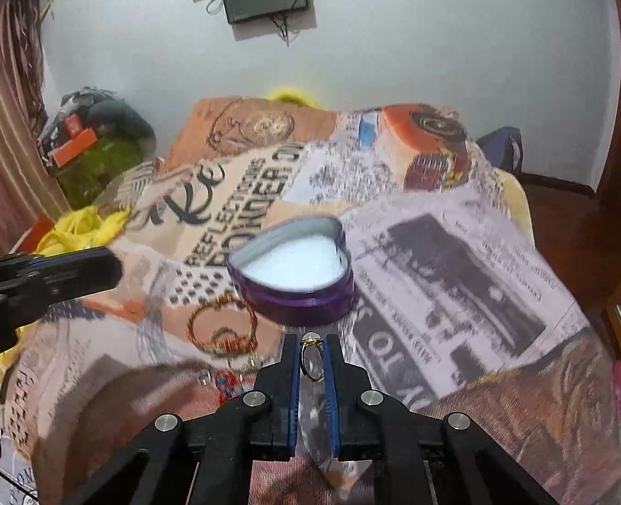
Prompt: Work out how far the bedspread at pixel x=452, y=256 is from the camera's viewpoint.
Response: The camera is separated from the bedspread at pixel x=452, y=256 by 22.3 centimetres.

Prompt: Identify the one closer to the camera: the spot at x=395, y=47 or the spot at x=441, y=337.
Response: Weighing the spot at x=395, y=47 against the spot at x=441, y=337 for camera distance, the nearer is the spot at x=441, y=337.

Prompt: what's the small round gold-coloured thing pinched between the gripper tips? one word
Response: Ring

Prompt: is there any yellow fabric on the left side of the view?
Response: Yes, a bunched yellow cloth.

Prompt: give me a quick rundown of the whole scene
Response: A black two-finger gripper is working over a bed covered in a newspaper-style printed spread. A purple open container with a white inside sits on the bed, with some jewelry in front of it. Behind are a pale wall, a curtain on the left and a pile of assorted items in the back left.

